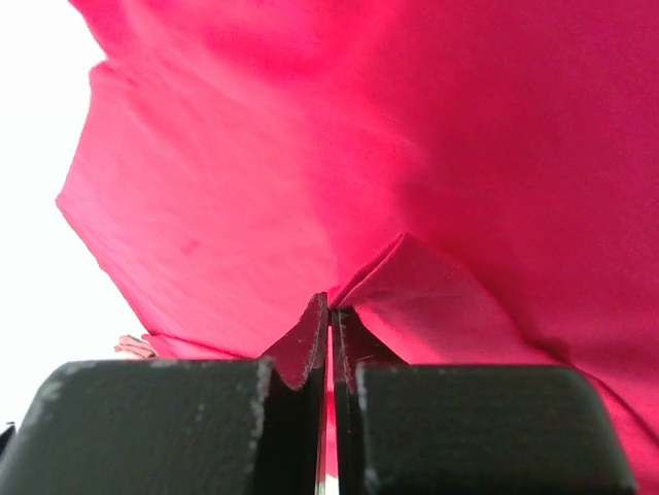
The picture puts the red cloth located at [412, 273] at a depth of 14 cm.
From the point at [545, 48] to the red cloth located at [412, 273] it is 8 cm.
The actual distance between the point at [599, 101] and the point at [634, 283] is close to 5 cm.
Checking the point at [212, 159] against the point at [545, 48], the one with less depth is the point at [545, 48].
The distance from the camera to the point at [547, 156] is 10 cm.
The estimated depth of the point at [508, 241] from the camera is 12 cm.
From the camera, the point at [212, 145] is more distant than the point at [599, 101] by 11 cm.
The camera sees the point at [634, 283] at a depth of 10 cm.
